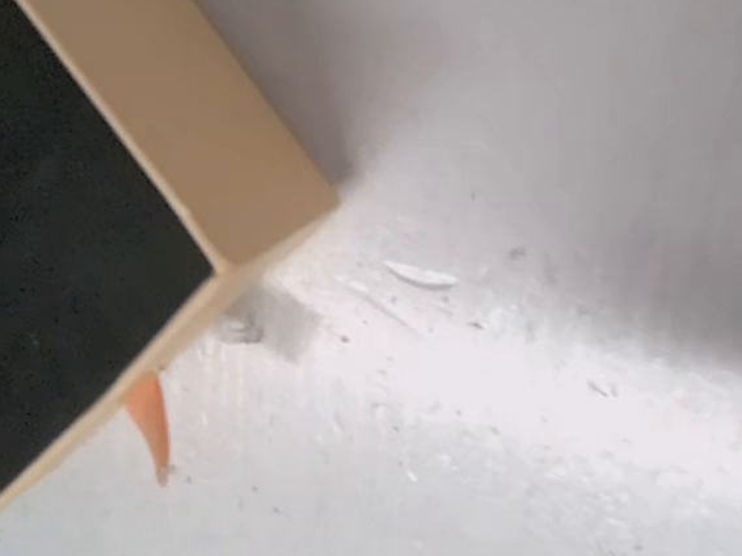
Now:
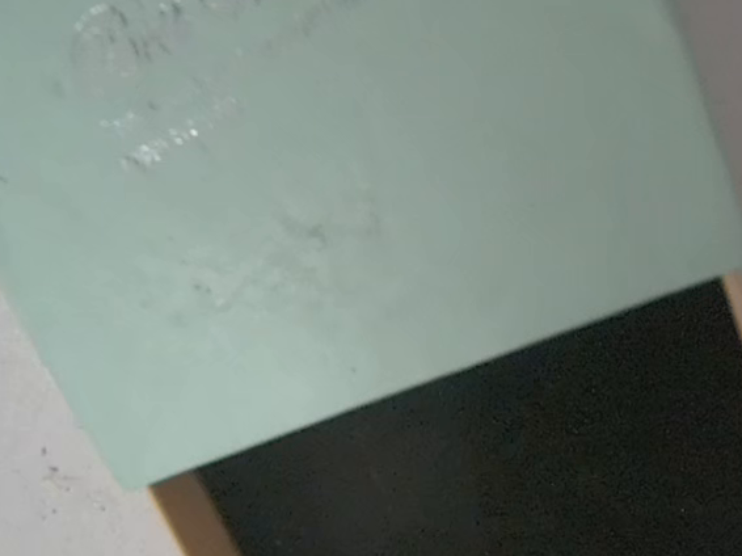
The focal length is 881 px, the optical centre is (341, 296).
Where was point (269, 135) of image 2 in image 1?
out of view
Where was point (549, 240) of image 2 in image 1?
out of view
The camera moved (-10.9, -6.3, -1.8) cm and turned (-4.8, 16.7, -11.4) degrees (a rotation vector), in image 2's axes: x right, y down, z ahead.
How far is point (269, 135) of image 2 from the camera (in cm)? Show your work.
Same point in image 1: out of view, so can't triangulate
Depth by eye ~ 10.6 cm
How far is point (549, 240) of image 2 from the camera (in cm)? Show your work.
Same point in image 1: out of view, so can't triangulate
Depth by eye ~ 10.3 cm
